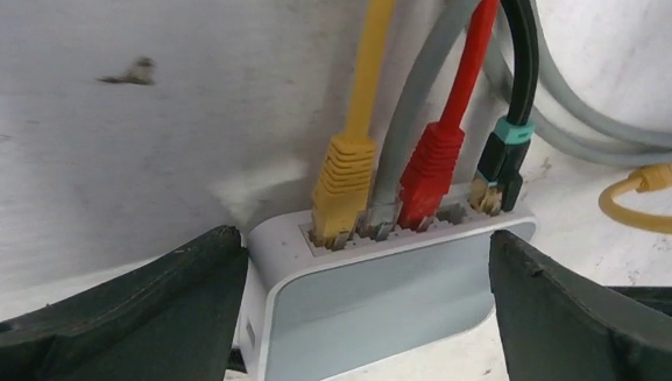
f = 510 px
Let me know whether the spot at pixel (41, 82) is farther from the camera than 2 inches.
yes
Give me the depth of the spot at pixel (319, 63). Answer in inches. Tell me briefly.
The camera is 5.1 inches from the spot at pixel (319, 63).
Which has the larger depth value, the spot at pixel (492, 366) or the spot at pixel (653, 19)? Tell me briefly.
The spot at pixel (492, 366), it's more distant.
